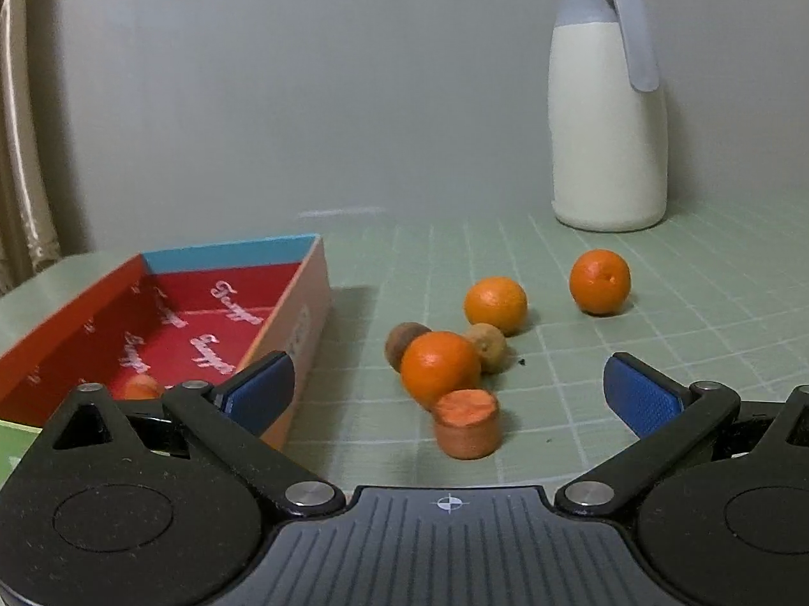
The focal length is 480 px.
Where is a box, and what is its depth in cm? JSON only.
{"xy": [182, 314], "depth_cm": 35.2}
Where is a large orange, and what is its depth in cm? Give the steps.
Position in the image: (601, 277)
Opposite edges: (600, 249), (600, 315)
Apparent size = 315 - 249 = 66 px
True size ~ 4.3 cm
Depth = focal length * true size / apparent size = 480 * 4.3 / 66 = 31.3 cm
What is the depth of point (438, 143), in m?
0.570
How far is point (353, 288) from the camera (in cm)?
39.2
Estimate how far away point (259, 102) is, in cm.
56.2
